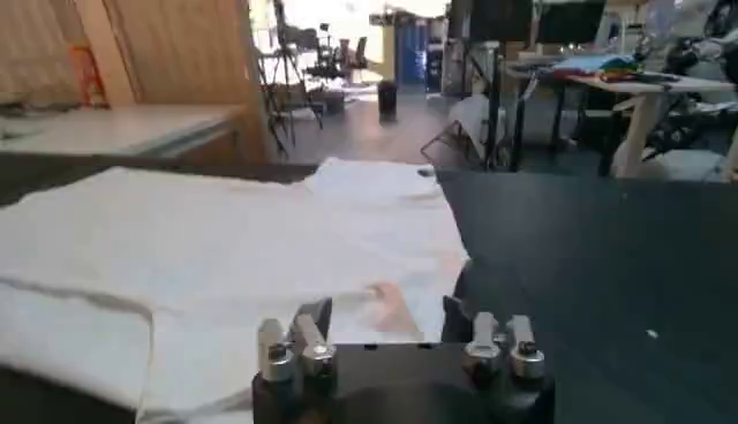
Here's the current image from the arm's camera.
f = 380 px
Prompt: Tell me whether the point at (x=188, y=28) is closer to the camera than the T-shirt near (x=232, y=232). True or false?
Response: false

Prompt: Does the point at (x=461, y=176) appear deeper in the image than the point at (x=225, y=92)? True or false?
Response: false

Prompt: Depth difference? the point at (x=577, y=72) vs. the point at (x=10, y=287). I need it in cm. Roughly is fine. Say it as you would aloud.
Response: one hundred twenty-four centimetres

Prompt: The point at (x=181, y=70) is how far from the camera? I need it in cm. Roughly is fine. Say it as you would aloud.
Response: one hundred forty-four centimetres

Prompt: Report the depth value at the point at (x=226, y=55). I need it in cm. Roughly is fine. Say it as you would aloud.
Response: one hundred thirty-eight centimetres

Prompt: I'd like to know the distance between the point at (x=226, y=55) and the T-shirt near (x=232, y=232). I need it in cm. Roughly is fine. Say it as you would aloud.
Response: one hundred twenty-one centimetres

Prompt: I'm wondering how far the point at (x=10, y=287) is from the point at (x=461, y=176). I need it in cm. Roughly is fine. Say it as you would aloud.
Response: fifty centimetres

